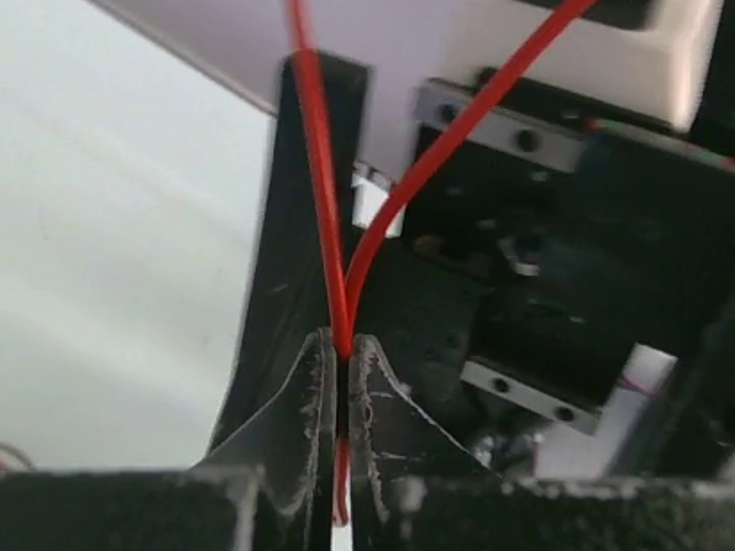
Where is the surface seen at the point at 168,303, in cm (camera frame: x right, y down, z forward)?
(-15.0, 2.1, 52.3)

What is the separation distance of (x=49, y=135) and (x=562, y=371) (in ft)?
1.593

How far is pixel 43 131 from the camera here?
0.541 metres

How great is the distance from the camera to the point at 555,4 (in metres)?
0.155

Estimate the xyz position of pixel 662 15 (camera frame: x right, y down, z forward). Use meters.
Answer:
(0.063, -0.056, 0.150)

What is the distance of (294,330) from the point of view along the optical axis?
0.574ft

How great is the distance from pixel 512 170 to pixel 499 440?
8.8 cm

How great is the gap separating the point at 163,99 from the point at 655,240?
1.838 ft

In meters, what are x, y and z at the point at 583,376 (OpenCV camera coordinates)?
(0.058, 0.027, 0.189)

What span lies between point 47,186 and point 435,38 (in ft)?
1.299

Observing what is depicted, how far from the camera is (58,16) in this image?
2.022 feet

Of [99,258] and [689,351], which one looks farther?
[99,258]

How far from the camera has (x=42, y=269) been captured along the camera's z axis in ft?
1.575

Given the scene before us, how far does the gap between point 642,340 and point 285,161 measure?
0.097 metres

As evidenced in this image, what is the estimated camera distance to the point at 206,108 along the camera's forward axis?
0.659 metres

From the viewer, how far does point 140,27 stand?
0.685 meters

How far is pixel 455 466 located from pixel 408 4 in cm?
66.3

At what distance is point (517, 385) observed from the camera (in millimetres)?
196

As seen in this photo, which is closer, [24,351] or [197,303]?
[24,351]

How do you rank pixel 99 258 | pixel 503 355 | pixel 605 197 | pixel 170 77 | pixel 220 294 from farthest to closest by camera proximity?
pixel 170 77 > pixel 220 294 > pixel 99 258 > pixel 503 355 > pixel 605 197

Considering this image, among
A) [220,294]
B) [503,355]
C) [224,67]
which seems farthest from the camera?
[224,67]

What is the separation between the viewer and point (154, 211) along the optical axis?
1.840 feet

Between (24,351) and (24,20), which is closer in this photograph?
(24,351)
